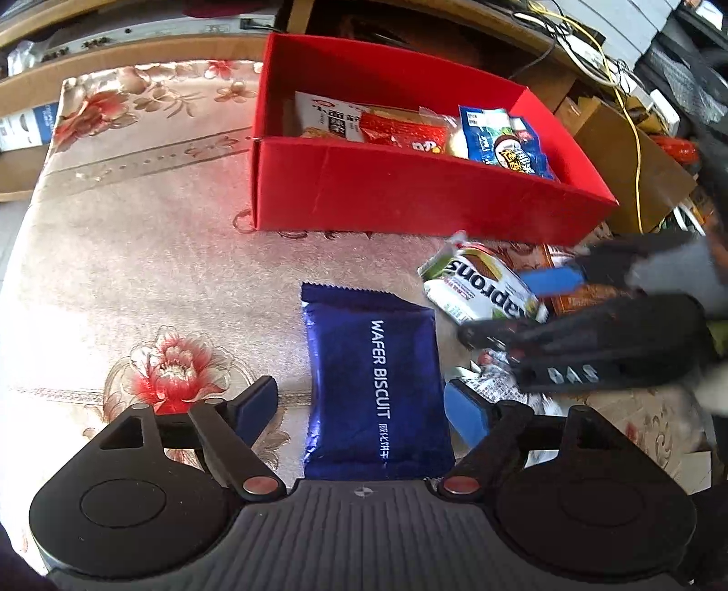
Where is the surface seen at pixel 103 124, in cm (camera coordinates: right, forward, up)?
(-23.4, 20.5, 16.4)

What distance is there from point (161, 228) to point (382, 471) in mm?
184

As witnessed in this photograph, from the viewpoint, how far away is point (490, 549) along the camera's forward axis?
0.042 meters

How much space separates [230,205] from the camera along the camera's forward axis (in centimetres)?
20.0

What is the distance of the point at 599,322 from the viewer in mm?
113

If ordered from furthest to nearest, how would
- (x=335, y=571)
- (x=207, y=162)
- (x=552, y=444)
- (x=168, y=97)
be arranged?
(x=168, y=97) > (x=207, y=162) > (x=552, y=444) > (x=335, y=571)

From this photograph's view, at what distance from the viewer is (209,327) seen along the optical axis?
16.3 centimetres

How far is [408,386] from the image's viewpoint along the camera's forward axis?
15.9 centimetres

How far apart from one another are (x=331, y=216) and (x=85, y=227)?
0.166 m

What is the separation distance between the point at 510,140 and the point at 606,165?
0.368 metres

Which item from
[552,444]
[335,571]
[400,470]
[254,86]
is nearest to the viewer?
[335,571]

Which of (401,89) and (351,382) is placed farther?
(401,89)

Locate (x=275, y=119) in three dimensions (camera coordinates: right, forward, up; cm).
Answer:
(-7.2, 24.3, 15.4)

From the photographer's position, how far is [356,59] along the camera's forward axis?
0.253 m

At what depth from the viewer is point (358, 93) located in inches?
11.21

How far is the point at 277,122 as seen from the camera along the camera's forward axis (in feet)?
0.804

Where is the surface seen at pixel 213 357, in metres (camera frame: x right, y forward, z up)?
(-0.075, 0.157, -0.025)

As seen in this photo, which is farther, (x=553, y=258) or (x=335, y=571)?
(x=553, y=258)

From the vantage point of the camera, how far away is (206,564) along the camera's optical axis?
37mm

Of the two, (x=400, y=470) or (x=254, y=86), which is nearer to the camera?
(x=400, y=470)

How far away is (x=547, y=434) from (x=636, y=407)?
25.0 cm

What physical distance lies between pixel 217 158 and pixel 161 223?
0.229 feet

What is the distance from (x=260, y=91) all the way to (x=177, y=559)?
0.676 feet
